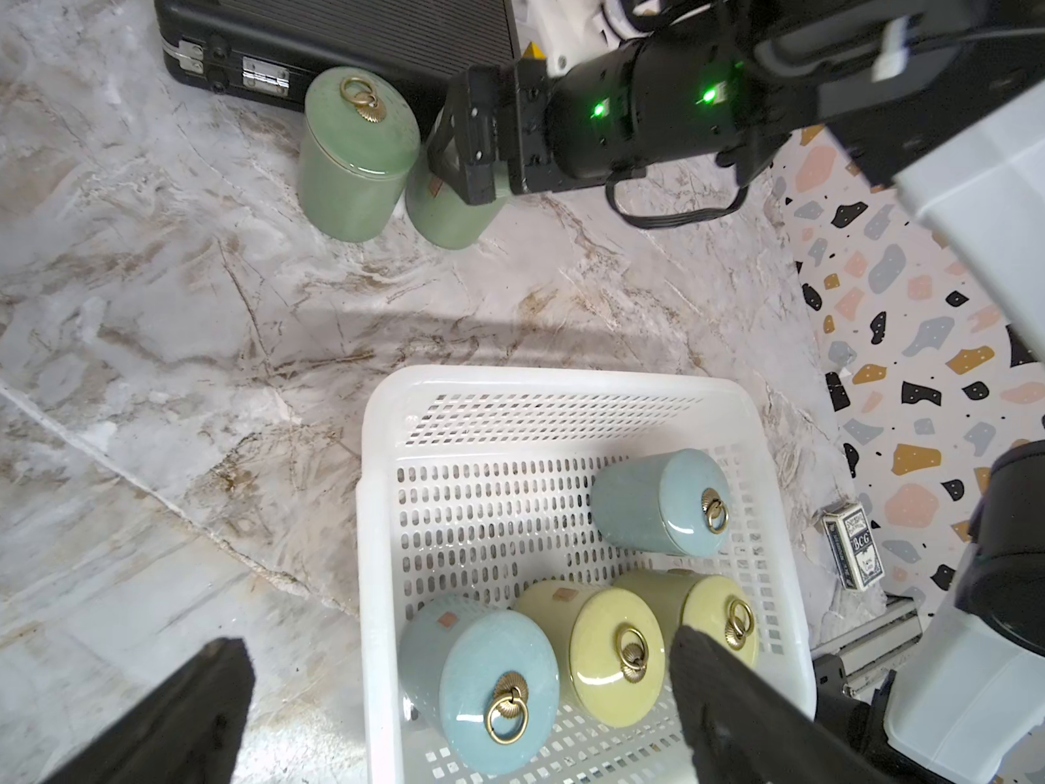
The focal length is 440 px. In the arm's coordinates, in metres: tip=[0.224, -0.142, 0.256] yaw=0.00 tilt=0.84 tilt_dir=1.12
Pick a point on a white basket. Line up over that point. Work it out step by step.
White basket: at (378, 543)
Going straight down, the gripper lands at: (310, 575)
Gap right in the image ≈ 0.018 m
Gap up in the image ≈ 0.021 m
Image right, in the arm's axes = (cos(yaw), sin(yaw)) = (cos(0.00), sin(0.00)) = (1.000, 0.000)
Image up, in the arm's axes = (-sin(yaw), cos(yaw)) = (0.000, 1.000)
Move = gap right × image right + gap up × image up = 0.018 × (1.000, 0.000) + 0.021 × (0.000, 1.000) = (0.018, 0.021) m
Target = tip + move = (0.224, -0.142) + (0.018, 0.021) = (0.242, -0.121) m
Length of the move = √(0.018² + 0.021²) = 0.028 m
Already lined up (within 0.02 m)? 0.028 ≥ 0.02, so no
